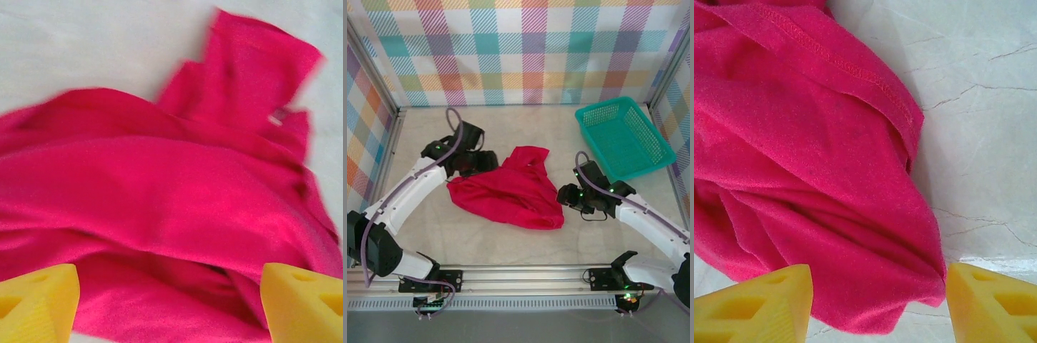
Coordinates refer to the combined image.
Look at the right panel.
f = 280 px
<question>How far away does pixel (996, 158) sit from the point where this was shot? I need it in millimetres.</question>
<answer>167 mm</answer>
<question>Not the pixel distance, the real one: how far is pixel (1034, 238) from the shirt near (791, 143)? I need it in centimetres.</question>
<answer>15.3 cm</answer>
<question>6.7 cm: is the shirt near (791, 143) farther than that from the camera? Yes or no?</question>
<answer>Yes</answer>
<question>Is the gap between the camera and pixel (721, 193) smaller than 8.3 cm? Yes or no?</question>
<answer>No</answer>
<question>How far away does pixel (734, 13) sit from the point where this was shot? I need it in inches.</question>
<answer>6.6 in</answer>
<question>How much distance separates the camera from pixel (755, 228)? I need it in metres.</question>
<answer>0.186 m</answer>
